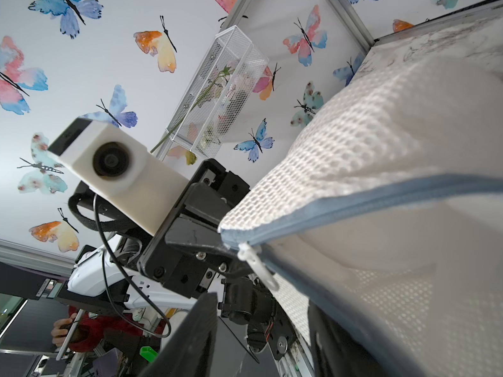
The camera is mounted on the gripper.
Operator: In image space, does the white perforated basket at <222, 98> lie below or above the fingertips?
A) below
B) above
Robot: B
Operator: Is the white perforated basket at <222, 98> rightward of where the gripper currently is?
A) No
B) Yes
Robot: A
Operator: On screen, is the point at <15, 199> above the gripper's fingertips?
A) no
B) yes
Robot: B
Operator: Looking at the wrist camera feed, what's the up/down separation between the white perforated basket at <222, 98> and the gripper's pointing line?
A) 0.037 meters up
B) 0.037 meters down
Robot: A
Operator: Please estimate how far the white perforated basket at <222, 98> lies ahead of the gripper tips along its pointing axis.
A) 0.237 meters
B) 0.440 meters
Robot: B
